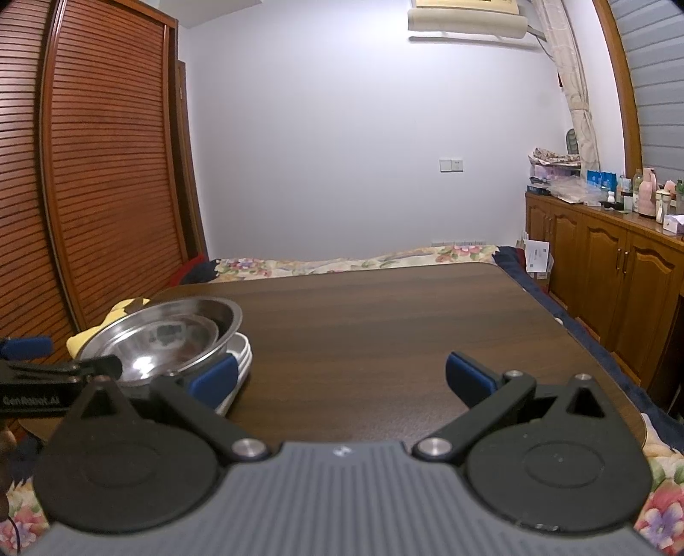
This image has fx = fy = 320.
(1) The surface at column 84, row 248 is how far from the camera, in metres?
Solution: About 0.772 metres.
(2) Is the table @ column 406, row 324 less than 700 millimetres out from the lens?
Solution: Yep.
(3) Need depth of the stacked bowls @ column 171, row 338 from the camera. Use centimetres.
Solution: About 29.7 centimetres.
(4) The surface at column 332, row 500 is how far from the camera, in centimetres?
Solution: About 4.1 centimetres.
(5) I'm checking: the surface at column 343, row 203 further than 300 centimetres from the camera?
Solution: Nope.
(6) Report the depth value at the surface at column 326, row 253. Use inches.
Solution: About 95.5 inches.
